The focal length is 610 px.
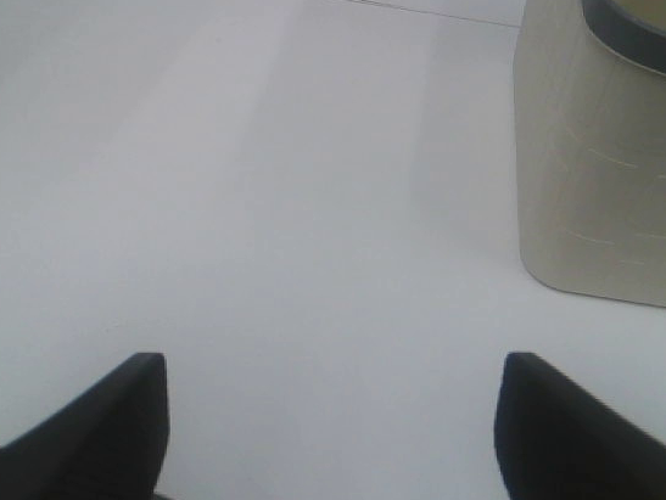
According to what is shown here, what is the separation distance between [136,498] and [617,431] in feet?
0.252

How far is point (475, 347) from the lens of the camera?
0.408 metres

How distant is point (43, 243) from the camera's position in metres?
0.453

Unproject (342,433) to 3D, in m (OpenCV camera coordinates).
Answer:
(0.006, 0.110, 0.366)

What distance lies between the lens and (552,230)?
403 millimetres

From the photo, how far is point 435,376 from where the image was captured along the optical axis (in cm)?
39.3

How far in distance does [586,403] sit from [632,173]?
281 millimetres

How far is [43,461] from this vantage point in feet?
0.258

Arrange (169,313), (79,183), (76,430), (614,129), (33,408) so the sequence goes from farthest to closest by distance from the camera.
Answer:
(79,183) → (169,313) → (33,408) → (614,129) → (76,430)

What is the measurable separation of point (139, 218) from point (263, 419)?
19.5 centimetres

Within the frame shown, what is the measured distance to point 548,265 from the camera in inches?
16.78

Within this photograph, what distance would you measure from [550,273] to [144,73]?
41.9 centimetres

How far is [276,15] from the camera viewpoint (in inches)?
26.52

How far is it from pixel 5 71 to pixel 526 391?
2.059 feet

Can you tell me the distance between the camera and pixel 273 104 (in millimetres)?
571

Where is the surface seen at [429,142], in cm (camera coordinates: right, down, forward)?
(8.6, -9.6, 54.2)

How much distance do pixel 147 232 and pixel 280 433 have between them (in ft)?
0.626

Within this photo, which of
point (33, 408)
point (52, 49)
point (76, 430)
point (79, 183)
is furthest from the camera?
point (52, 49)

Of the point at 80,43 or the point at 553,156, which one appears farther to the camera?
the point at 80,43

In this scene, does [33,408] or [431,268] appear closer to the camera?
[33,408]

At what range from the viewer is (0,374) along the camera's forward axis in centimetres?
38.5

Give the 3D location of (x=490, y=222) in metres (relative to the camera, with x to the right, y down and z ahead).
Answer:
(0.124, -0.022, 0.482)
